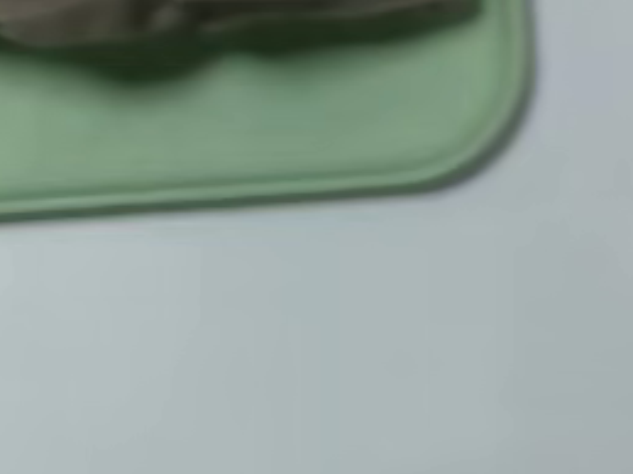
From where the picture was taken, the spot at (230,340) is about 38.7 cm away.
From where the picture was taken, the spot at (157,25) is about 37.1 cm away.
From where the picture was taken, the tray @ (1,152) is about 38.4 cm away.
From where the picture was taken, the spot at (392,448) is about 38.8 cm away.
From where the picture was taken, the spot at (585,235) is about 39.2 cm away.
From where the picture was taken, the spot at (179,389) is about 38.6 cm away.
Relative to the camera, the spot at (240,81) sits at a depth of 38.7 cm.
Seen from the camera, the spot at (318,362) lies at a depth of 38.8 cm.
